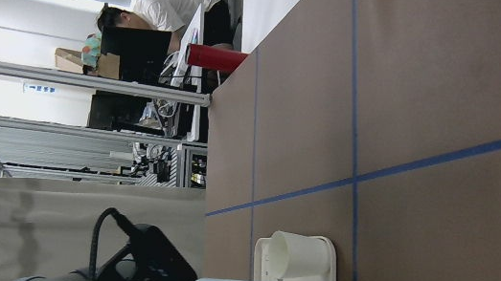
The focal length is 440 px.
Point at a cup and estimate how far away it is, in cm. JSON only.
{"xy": [296, 255], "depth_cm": 68.6}
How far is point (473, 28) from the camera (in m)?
0.49
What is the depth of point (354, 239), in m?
0.66
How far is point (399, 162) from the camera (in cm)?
58.2
